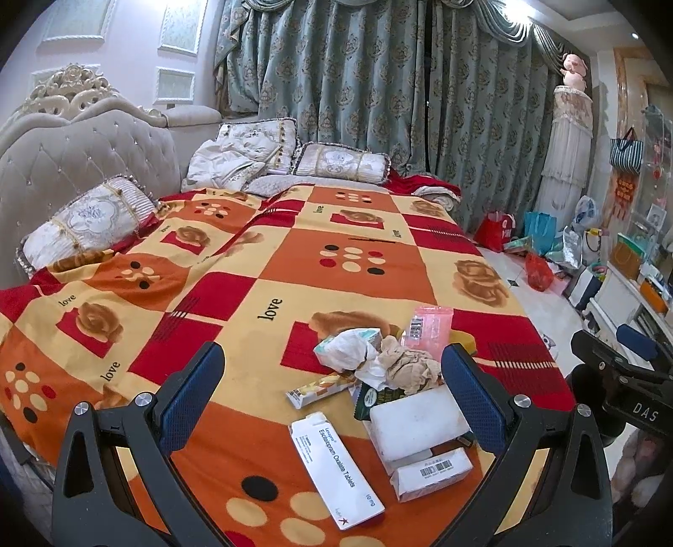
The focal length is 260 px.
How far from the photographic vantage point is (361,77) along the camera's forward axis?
5.075ft

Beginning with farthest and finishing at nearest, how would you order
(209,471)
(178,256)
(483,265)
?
(178,256) → (483,265) → (209,471)

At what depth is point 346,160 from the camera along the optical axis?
5.412ft

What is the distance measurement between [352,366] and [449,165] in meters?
2.230

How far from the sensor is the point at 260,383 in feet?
0.936

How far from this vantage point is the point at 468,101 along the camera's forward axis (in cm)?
159.7

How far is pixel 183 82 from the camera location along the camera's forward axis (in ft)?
4.350

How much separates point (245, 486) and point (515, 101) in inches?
110.45

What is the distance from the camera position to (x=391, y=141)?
1.769m

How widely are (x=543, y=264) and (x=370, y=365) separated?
1.976m

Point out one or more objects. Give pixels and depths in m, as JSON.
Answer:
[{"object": "bed", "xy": [294, 269], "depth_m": 0.512}]

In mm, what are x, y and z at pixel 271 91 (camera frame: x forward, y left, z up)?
(1674, 498, 1479)

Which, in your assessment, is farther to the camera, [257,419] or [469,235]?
[469,235]

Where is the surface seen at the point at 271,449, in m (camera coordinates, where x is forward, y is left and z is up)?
(0.216, 0.063, -0.177)

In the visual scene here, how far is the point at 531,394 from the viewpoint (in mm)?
270

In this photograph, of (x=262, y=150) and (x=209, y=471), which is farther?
(x=262, y=150)

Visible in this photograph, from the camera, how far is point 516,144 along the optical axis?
1.710 m
